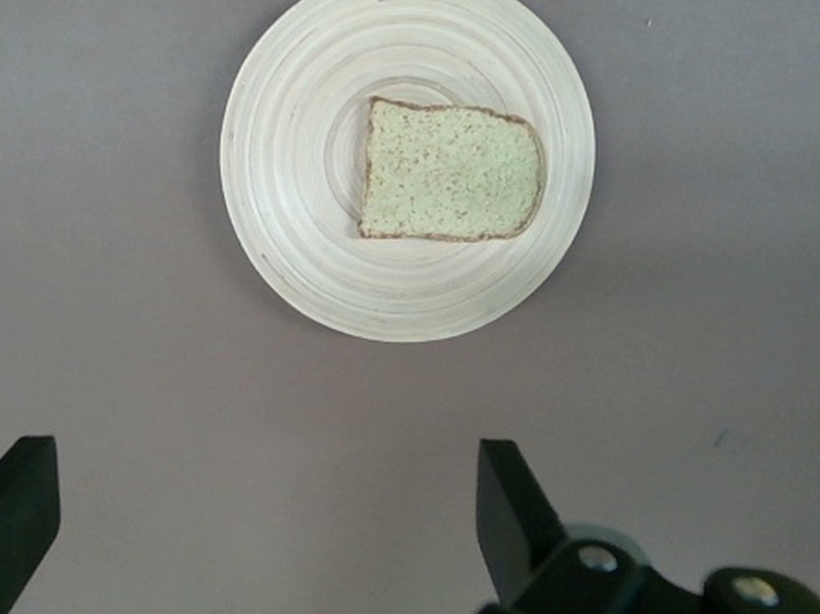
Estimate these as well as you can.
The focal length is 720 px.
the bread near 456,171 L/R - right
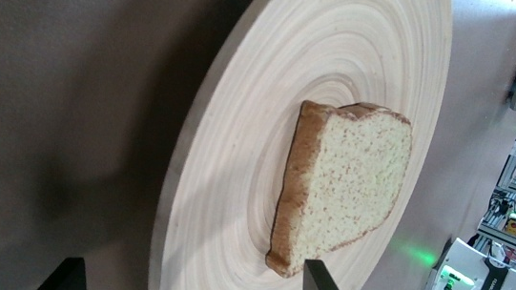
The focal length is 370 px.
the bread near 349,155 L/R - right
